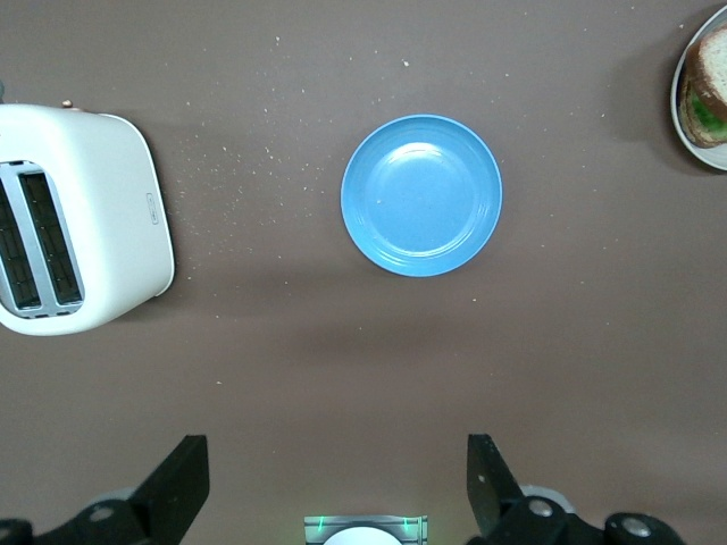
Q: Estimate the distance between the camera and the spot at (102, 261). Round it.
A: About 43 cm.
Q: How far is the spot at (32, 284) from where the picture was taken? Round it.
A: I'd estimate 44 cm.
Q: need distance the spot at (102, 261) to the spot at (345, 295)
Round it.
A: Somewhere around 29 cm.
